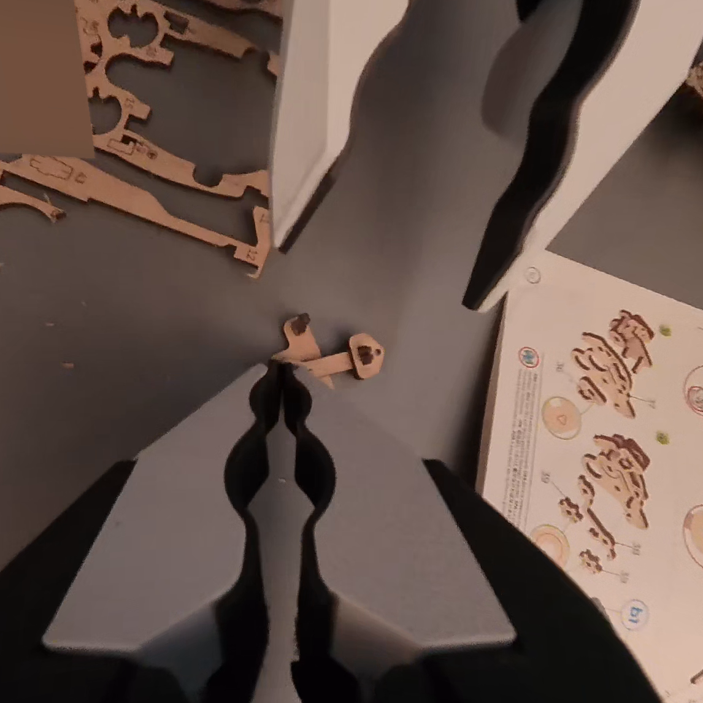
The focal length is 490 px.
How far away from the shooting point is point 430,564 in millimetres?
74

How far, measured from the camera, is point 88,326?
0.505 ft

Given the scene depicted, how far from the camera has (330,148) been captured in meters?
0.11

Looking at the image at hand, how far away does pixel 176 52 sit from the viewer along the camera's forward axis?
7.19 inches

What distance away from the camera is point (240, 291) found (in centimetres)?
17.1

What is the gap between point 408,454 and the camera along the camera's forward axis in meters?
0.10

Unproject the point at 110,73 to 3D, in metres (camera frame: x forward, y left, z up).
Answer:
(0.174, 0.085, 0.094)

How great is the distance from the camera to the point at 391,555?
2.93 inches

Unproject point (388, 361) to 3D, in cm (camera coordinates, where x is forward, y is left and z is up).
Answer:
(18.1, -1.2, -0.5)

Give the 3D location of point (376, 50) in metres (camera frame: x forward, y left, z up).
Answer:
(0.110, -0.004, 0.059)

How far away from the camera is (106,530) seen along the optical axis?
7.3 centimetres

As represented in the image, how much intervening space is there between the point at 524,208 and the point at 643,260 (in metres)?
0.11

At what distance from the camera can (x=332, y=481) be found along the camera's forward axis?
0.297 feet

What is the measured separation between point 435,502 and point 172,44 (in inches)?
7.21
